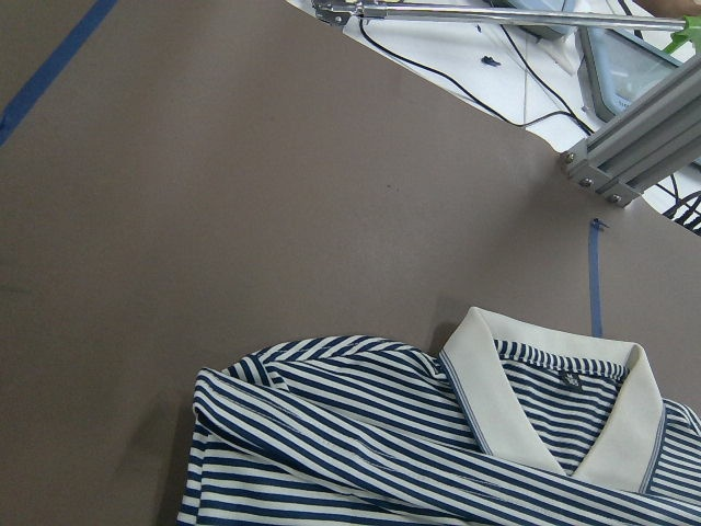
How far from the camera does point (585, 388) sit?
1.138 ft

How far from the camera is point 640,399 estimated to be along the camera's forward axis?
36.0 cm

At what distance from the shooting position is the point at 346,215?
12.94 inches

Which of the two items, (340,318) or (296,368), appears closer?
(296,368)

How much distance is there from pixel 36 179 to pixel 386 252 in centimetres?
19.8

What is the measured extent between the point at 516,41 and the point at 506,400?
0.60 metres

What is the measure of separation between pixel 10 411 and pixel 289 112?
0.771ft

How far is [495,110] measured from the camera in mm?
636

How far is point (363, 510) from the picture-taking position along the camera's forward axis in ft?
0.81

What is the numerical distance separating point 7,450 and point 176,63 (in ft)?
0.78

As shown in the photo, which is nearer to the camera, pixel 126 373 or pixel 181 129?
pixel 126 373

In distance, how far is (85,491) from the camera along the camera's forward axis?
0.686ft

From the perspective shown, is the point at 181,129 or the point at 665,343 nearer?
the point at 181,129

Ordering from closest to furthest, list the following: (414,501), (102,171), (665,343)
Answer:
(414,501)
(102,171)
(665,343)

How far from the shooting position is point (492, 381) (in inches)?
12.05

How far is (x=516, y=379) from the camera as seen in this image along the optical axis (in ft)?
1.08

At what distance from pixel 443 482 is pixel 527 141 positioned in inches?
12.06

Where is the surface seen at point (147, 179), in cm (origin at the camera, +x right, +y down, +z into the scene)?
(-11.2, -4.8, 28.0)

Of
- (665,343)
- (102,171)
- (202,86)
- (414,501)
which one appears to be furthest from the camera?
(665,343)

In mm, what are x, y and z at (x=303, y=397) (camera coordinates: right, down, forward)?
(-24, 68, 262)

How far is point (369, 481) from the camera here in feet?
0.81

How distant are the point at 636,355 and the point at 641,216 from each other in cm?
15.8

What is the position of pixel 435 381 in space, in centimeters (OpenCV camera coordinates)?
(5.0, 6.9, 30.2)
